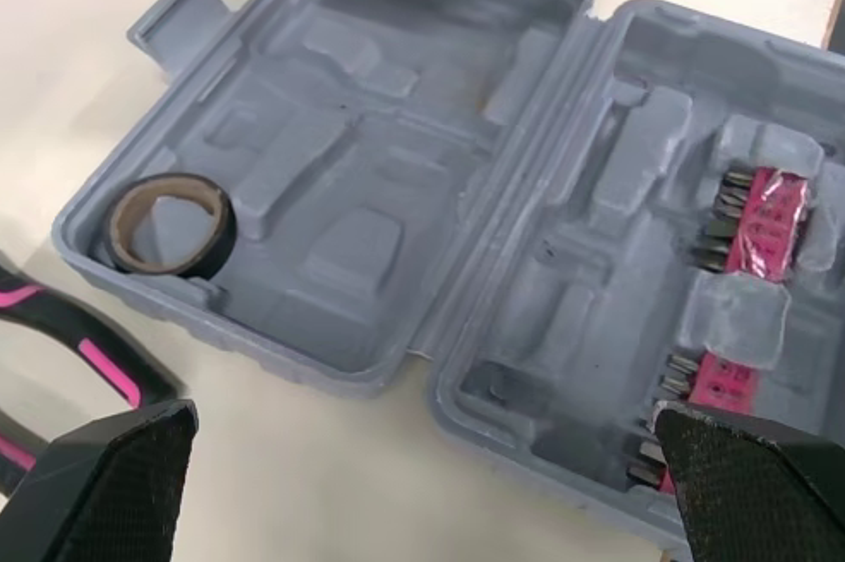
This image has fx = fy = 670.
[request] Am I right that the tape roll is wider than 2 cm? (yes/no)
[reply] yes
